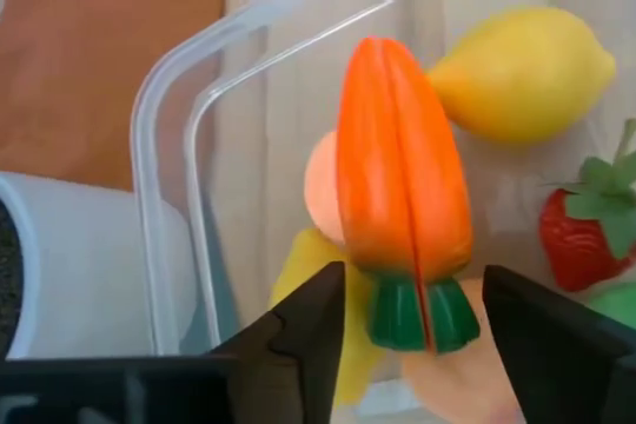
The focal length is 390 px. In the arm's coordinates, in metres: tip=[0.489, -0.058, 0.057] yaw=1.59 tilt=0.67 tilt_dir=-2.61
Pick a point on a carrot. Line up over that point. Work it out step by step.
Carrot: pixel (401, 206)
Going straight down, the gripper lands at: (411, 281)
Gap right in the picture ≈ 0.002 m
Gap up in the picture ≈ 0.019 m
Picture right, in the arm's axes = (cos(yaw), sin(yaw)) = (cos(1.59), sin(1.59)) = (-0.019, 1.000)
Picture up, in the arm's axes = (-sin(yaw), cos(yaw)) = (-1.000, -0.019)
Move = gap right × picture right + gap up × picture up = 0.002 × (-0.019, 1.000) + 0.019 × (-1.000, -0.019) = (-0.019, 0.002) m
Goal = tip + move = (0.489, -0.058) + (-0.019, 0.002) = (0.470, -0.056) m
Distance to move = √((-0.019)² + 0.002²) = 0.019 m
Lined up already (within 0.02 m)? 0.019 < 0.02, so yes
